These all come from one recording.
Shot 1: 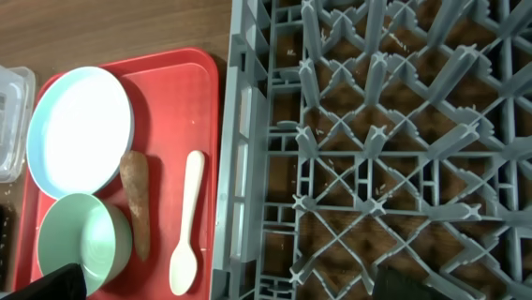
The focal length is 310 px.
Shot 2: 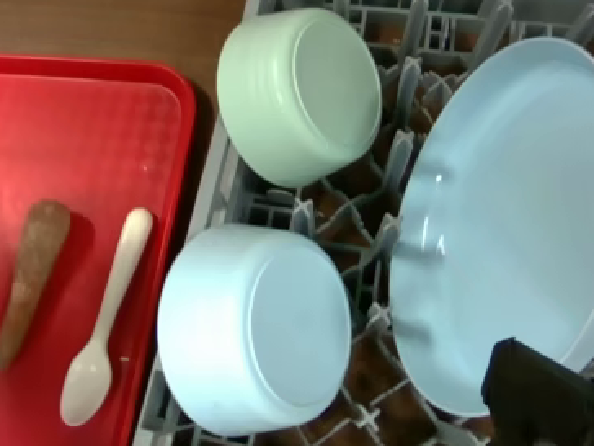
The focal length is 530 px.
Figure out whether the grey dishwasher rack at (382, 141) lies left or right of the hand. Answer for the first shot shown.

Should be right.

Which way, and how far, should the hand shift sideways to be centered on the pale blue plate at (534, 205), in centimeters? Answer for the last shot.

My estimate is 15.3 cm to the right.

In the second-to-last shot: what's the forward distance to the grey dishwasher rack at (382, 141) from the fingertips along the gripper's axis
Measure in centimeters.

Something like 14.4 cm.

